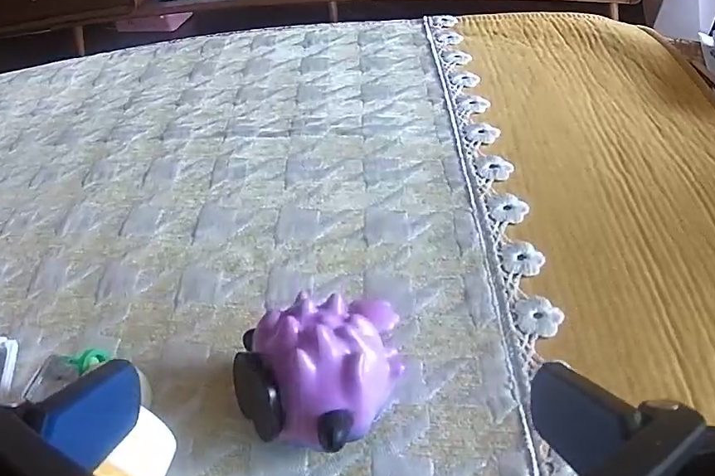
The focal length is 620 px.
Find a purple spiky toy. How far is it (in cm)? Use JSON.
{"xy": [317, 373], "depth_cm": 18.5}
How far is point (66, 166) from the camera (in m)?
0.380
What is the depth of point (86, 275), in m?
0.295
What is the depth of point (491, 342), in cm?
23.8
